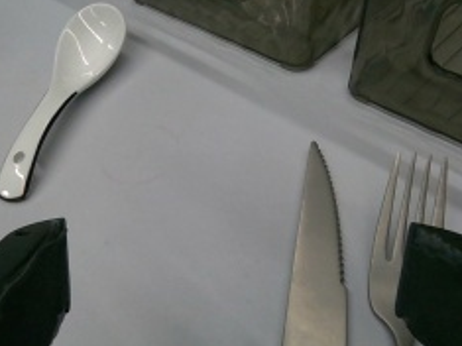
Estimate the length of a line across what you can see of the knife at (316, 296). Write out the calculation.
True size ~ 1.9 cm
Opposite edges: (290, 293), (345, 300)
Size in pixels = sqrt((345 - 290)**2 + (300 - 293)**2) = 55 px
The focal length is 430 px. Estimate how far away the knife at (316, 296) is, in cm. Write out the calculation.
Depth = focal length * true size / size in pixels = 430 * 1.9 / 55 = 14.9 cm
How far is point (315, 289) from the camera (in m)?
0.155
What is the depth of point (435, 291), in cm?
8.3
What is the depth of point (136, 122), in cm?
22.4
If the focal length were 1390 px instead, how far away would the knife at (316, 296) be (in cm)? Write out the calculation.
Depth = focal length * true size / size in pixels = 1390 * 1.9 / 55 = 48.0 cm
